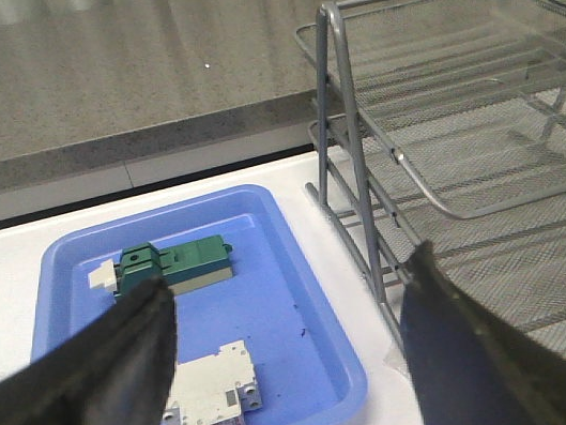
Depth estimate for the surface at (297, 419), please.
Answer:
421mm
Estimate how far from the lens the surface at (8, 416) is.
Answer:
65mm
Based on this photo, what's the distance between the surface at (488, 293) and the surface at (104, 366)?
Answer:
453mm
Along the viewing direction, how far away is the surface at (243, 259)?
Answer:
573mm
So how far is the surface at (8, 416) from the surface at (330, 296)?
Answer:
474mm
The surface at (297, 419) from the surface at (272, 409), distance?
Answer:
22mm
Range to the surface at (272, 409)?
Answer:
429mm
What's the range from the camera to the surface at (330, 296)?
Answer:
528mm
